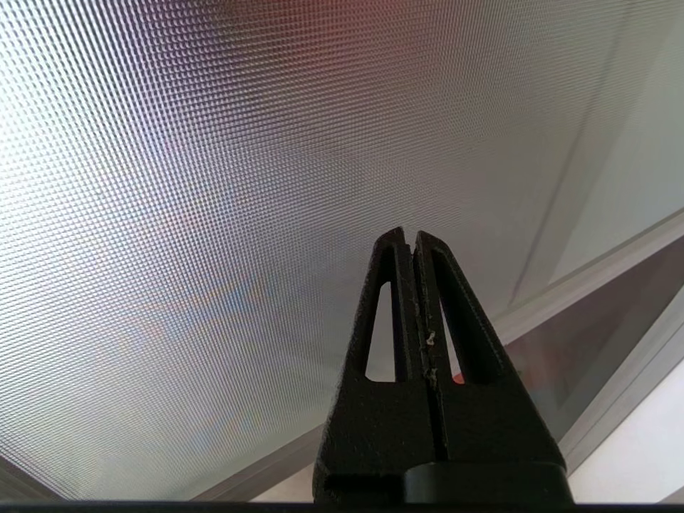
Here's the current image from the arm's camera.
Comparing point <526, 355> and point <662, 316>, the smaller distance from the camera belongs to point <662, 316>.
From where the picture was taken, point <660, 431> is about 65.7 cm away.
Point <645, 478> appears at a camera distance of 67.9 cm.
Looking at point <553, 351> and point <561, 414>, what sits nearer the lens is point <553, 351>.
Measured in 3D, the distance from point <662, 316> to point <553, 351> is 14.6 cm.
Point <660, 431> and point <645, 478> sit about 8.5 cm from each other.
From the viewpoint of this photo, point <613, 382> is 67.5 cm away.
